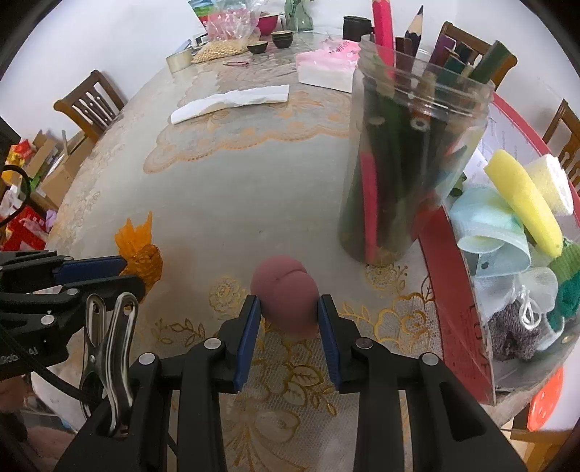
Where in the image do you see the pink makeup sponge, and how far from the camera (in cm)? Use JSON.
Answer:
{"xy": [286, 294], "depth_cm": 11.6}

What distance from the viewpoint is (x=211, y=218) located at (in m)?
0.19

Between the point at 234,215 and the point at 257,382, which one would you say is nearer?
the point at 257,382

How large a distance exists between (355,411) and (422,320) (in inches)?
3.09

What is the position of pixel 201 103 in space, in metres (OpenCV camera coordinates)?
(-0.144, -0.226, 0.287)

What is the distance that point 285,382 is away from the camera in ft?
0.41

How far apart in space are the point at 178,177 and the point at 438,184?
0.24 metres

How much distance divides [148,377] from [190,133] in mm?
306

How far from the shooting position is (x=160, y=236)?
18.7cm

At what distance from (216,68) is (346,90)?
375mm

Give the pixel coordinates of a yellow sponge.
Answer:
(526,203)

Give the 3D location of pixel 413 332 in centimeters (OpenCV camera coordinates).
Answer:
(8.5, 6.1, 13.0)

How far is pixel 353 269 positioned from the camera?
0.512 feet

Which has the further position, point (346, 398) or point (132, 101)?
point (132, 101)

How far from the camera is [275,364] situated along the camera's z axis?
0.429ft

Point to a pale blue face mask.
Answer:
(486,232)

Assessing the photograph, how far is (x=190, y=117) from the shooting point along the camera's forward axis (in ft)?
0.92

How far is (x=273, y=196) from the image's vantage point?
193mm

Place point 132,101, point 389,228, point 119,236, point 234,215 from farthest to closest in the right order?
point 132,101 → point 234,215 → point 119,236 → point 389,228

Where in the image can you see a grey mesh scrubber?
(515, 334)

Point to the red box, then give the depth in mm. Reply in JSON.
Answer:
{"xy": [453, 291], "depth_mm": 110}

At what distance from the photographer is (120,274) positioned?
115 mm
